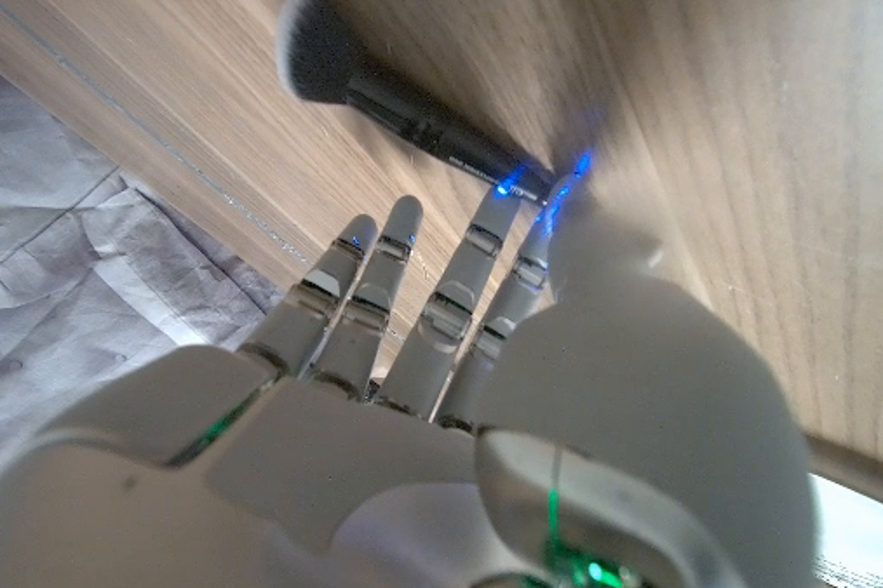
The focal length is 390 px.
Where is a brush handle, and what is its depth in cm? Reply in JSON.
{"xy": [384, 94], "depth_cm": 13.6}
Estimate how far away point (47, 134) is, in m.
0.485
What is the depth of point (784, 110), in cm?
8.8
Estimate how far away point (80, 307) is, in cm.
51.5
